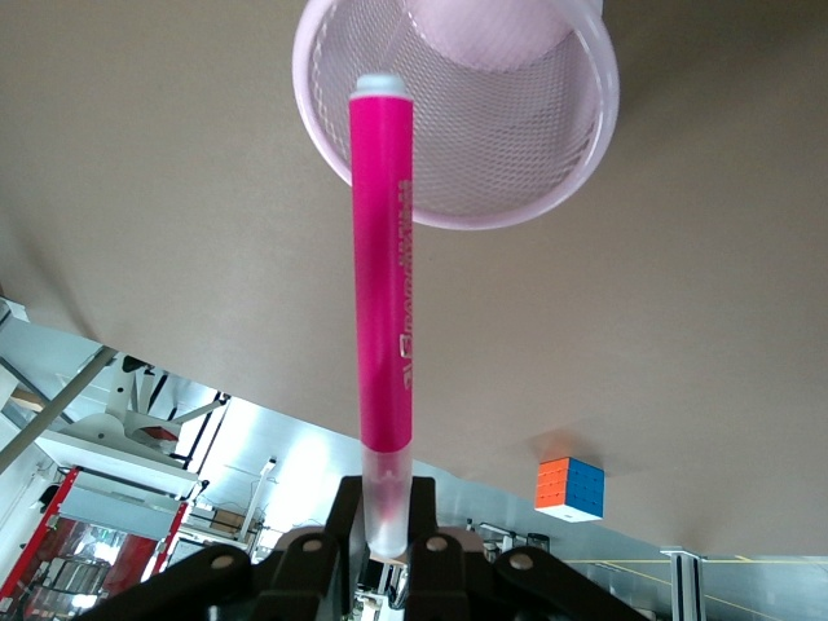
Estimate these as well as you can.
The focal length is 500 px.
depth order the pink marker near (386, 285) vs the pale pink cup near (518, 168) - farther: pale pink cup
